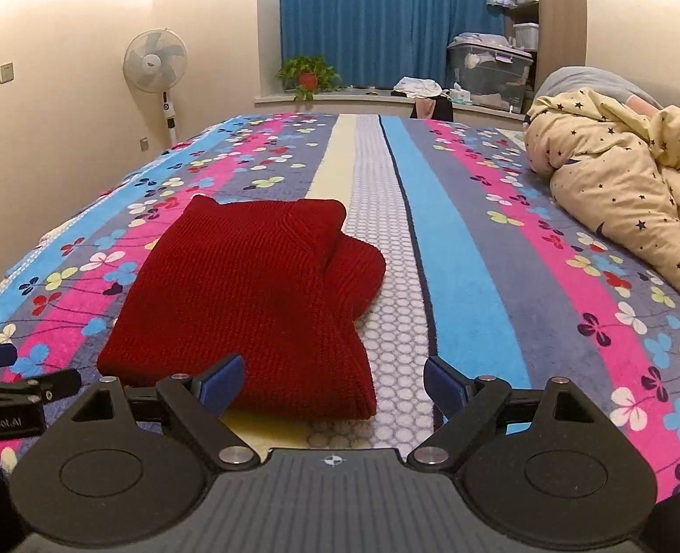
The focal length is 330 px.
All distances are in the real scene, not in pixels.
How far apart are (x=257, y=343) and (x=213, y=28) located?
2.27 m

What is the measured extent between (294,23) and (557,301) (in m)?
2.76

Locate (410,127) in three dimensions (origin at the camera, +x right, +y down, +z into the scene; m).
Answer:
(0.309, -0.645, 1.316)

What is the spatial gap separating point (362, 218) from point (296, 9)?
8.288ft

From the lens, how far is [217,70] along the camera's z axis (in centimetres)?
177.5

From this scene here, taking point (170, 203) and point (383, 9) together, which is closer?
point (170, 203)

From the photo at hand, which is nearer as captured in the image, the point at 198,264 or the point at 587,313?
the point at 198,264

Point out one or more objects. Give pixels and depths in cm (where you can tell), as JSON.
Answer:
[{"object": "standing fan", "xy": [156, 74], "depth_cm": 152.4}, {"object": "cream star-print duvet", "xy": [611, 180]}, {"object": "potted plant", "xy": [309, 76], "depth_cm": 197.9}, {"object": "plastic storage box", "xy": [492, 72], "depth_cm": 173.1}]

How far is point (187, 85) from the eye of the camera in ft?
5.88

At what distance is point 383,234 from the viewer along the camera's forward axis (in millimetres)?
525

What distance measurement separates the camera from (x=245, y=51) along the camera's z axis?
1.72 meters

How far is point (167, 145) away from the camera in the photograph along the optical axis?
6.558 ft

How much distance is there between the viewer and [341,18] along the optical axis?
2.04 metres

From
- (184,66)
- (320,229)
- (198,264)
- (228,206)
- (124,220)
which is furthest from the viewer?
(184,66)

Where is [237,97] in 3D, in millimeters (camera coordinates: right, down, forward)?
(-679, -1197, 1909)

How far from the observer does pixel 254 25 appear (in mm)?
1621

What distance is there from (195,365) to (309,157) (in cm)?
76.7

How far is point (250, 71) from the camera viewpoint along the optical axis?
71.43 inches
